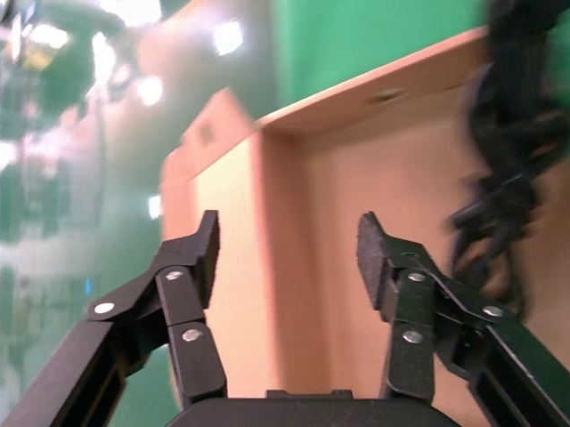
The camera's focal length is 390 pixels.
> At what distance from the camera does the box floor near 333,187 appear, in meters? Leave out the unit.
0.313
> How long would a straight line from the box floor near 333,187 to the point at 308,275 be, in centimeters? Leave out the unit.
7.3
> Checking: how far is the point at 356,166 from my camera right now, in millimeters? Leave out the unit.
300
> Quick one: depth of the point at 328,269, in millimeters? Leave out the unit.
314
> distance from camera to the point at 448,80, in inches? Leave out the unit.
9.6
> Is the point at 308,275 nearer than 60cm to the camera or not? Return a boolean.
true
